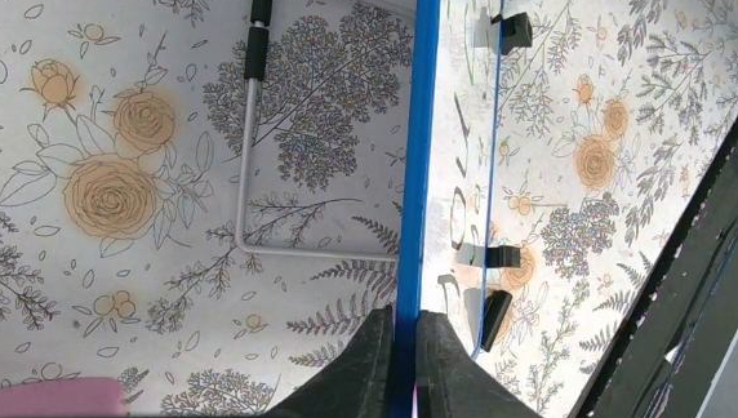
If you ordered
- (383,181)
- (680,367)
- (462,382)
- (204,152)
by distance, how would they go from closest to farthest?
(462,382) < (204,152) < (383,181) < (680,367)

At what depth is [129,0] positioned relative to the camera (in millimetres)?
282

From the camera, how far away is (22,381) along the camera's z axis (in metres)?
0.259

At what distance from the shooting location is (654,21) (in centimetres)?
44.3

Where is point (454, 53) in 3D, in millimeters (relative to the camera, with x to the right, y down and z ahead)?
(26, -47, 169)

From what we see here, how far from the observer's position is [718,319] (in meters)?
0.477

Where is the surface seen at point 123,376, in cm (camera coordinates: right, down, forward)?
(-12.0, 8.2, 27.6)

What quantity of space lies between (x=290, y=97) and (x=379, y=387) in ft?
0.808

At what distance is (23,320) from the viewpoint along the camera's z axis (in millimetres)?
261

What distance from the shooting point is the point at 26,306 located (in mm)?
261

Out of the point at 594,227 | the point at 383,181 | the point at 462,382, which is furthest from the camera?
the point at 594,227

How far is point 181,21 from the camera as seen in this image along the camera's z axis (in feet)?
0.955

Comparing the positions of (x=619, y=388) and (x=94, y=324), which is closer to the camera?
(x=94, y=324)

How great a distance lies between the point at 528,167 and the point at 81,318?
0.285m

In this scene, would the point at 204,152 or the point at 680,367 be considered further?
the point at 680,367

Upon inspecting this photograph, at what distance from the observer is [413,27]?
0.346m

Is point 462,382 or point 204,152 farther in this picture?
point 204,152

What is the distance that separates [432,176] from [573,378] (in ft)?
1.068

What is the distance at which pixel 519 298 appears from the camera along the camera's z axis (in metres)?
0.382

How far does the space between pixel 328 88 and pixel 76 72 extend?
0.401 feet

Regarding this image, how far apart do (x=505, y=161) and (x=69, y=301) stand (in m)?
0.268

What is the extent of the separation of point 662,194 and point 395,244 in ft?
0.846

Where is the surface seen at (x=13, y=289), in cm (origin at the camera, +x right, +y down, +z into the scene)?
(-15.8, 3.7, 25.9)
